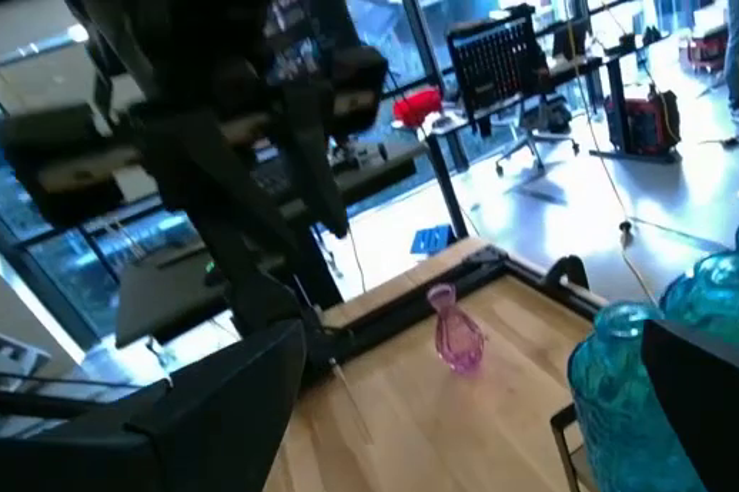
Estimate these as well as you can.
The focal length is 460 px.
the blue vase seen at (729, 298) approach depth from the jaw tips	0.103 meters
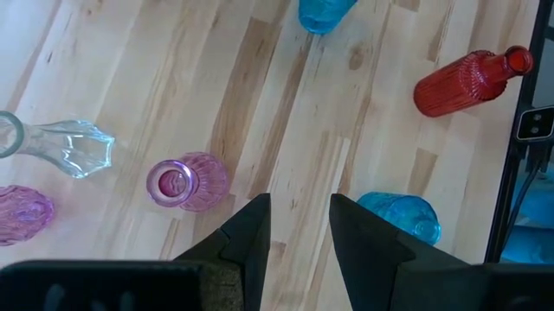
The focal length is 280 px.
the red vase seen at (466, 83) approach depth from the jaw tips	0.215 meters
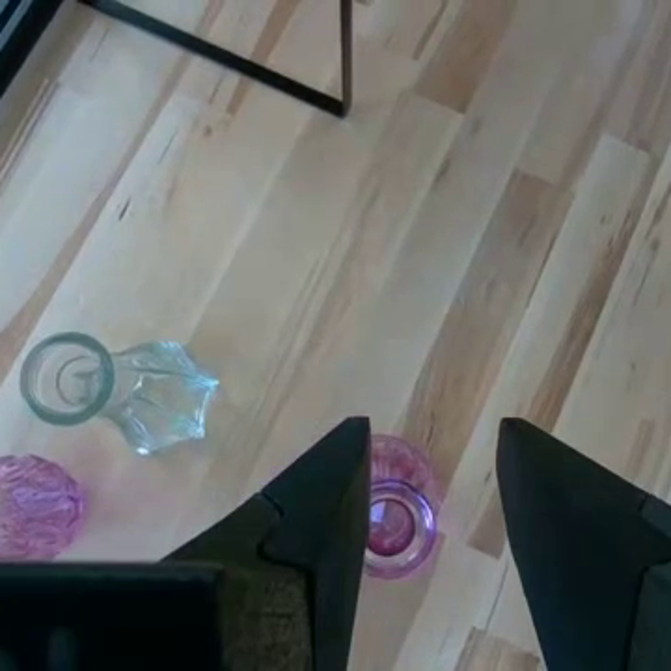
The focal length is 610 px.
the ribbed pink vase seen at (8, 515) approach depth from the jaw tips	0.143 meters
